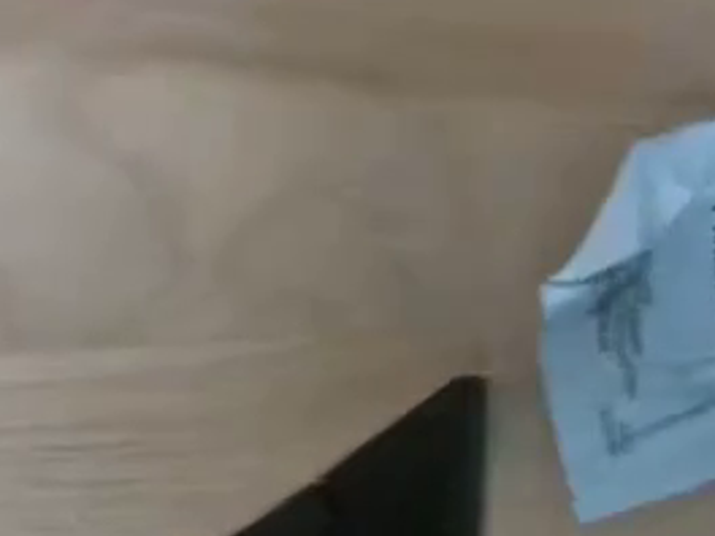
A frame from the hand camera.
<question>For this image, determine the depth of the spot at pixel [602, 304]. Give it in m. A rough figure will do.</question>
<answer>0.10</answer>
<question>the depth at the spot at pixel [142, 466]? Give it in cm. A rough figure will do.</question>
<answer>11</answer>
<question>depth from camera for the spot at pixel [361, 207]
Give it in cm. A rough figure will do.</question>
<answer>10</answer>
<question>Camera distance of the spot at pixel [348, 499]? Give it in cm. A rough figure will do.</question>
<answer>7</answer>
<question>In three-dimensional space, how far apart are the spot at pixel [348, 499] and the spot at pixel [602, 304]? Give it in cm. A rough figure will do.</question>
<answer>4</answer>
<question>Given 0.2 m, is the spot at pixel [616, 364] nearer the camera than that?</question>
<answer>yep</answer>
